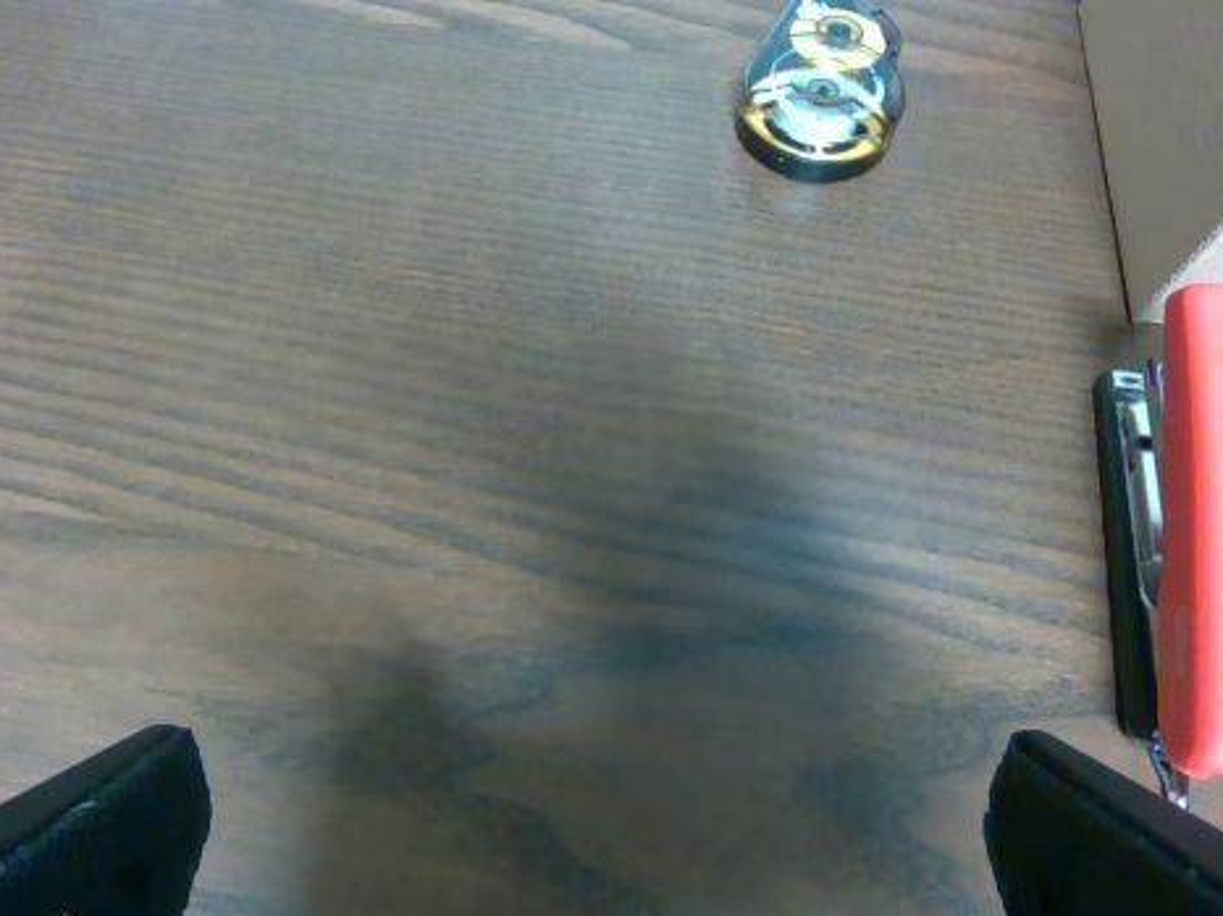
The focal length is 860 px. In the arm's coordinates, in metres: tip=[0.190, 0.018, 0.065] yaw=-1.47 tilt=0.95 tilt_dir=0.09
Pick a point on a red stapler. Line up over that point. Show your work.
Red stapler: pixel (1200, 442)
Spot straight below the gripper: (575, 838)
Offset right in the image ≈ 0.121 m
Offset up in the image ≈ 0.069 m
Image right, in the arm's axes = (cos(yaw), sin(yaw)) = (cos(-1.47), sin(-1.47)) = (0.101, -0.995)
Image up, in the arm's axes = (-sin(yaw), cos(yaw)) = (0.995, 0.101)
Move = offset right × image right + offset up × image up = 0.121 × (0.101, -0.995) + 0.069 × (0.995, 0.101) = (0.081, -0.113) m
New position = tip + move = (0.190, 0.018) + (0.081, -0.113) = (0.271, -0.095) m
Length of the move = √(0.081² + (-0.113)²) = 0.139 m
Lined up before the move (within 0.02 m)? 0.139 ≥ 0.02, so no
